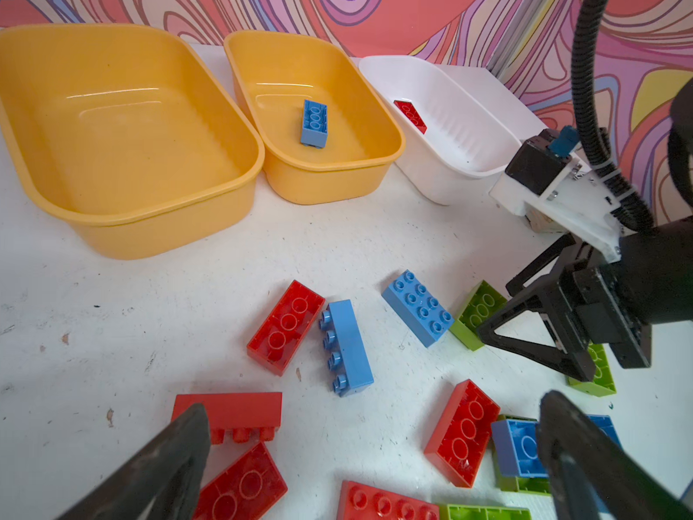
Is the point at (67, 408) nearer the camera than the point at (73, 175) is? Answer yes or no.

Yes.

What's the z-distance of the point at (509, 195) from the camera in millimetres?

About 216mm.

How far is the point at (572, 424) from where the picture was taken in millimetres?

About 73mm.

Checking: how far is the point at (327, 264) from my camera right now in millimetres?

About 294mm.

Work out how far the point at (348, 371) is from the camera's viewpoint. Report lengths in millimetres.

About 214mm.

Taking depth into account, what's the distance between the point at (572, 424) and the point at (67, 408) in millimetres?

About 266mm.

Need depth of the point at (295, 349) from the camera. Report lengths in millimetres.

About 219mm.

